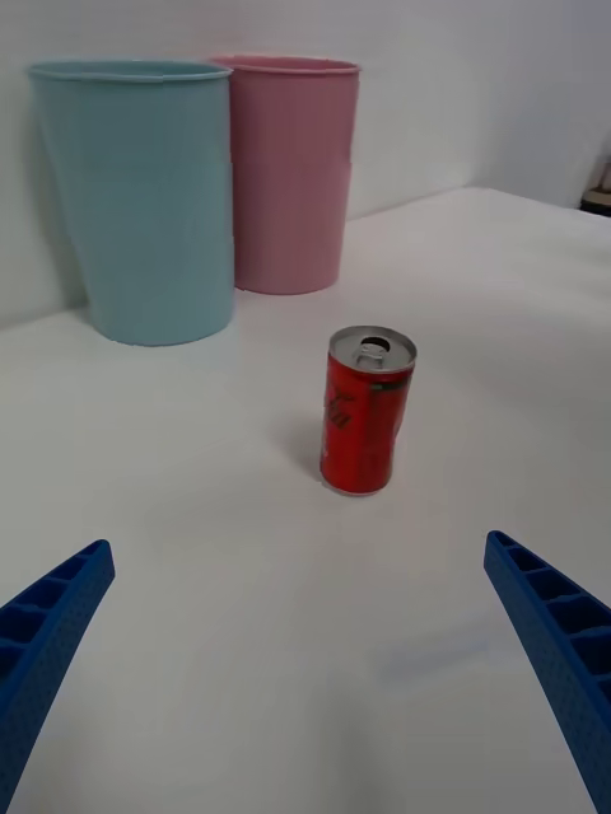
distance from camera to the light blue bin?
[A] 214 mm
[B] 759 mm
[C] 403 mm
C
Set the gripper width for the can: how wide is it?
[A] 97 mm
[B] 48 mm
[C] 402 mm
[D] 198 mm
B
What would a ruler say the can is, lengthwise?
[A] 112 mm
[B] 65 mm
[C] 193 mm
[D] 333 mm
A
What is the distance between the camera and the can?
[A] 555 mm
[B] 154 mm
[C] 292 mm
C
